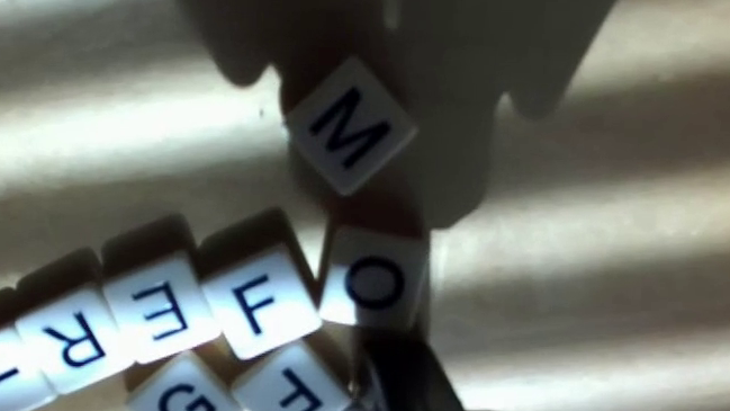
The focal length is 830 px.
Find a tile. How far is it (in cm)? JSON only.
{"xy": [349, 125], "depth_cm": 14.8}
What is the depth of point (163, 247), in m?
0.162
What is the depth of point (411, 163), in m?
0.155
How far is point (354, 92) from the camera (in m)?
0.146
